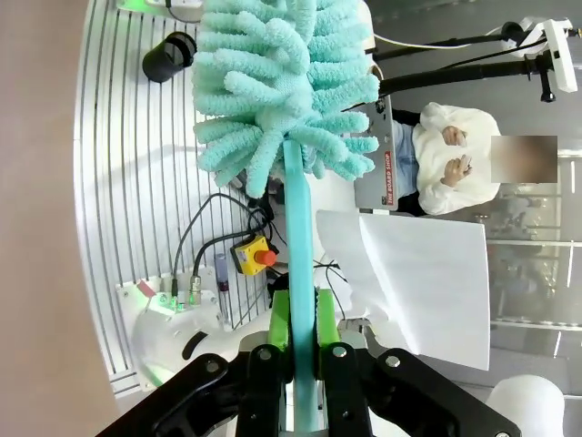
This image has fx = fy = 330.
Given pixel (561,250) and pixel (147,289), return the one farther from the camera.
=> pixel (561,250)
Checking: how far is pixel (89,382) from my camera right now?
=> 40.4 cm
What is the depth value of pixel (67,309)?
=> 39.0 cm
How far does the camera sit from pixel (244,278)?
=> 82.4 cm
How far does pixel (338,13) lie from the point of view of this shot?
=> 12.1 cm
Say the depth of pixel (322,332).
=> 12.1 cm
